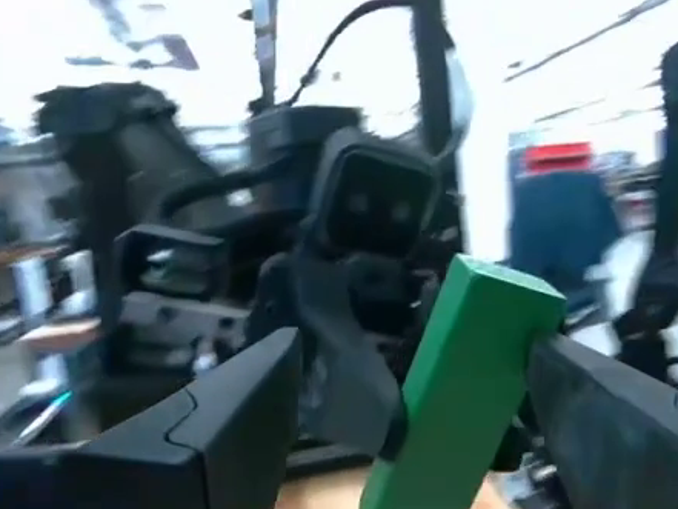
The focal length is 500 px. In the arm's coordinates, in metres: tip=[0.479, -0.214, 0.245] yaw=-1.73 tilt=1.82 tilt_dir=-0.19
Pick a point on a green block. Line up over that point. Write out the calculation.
Green block: at (500, 308)
Going straight down, the gripper lands at: (426, 407)
Offset right in the image ≈ 0.018 m
Offset up in the image ≈ -0.001 m
Image right, in the arm's axes = (cos(yaw), sin(yaw)) = (cos(-1.73), sin(-1.73)) = (-0.159, -0.987)
Image up, in the arm's axes = (-sin(yaw), cos(yaw)) = (0.987, -0.159)
Move = offset right * image right + offset up * image up = 0.018 * (-0.159, -0.987) + (-0.001) * (0.987, -0.159) = (-0.004, -0.018) m
Goal = tip + move = (0.479, -0.214) + (-0.004, -0.018) = (0.475, -0.232) m
Length of the move = sqrt((-0.004)^2 + (-0.018)^2) = 0.018 m
Lined up to begin with (within 0.02 m)? 0.018 < 0.02, so yes
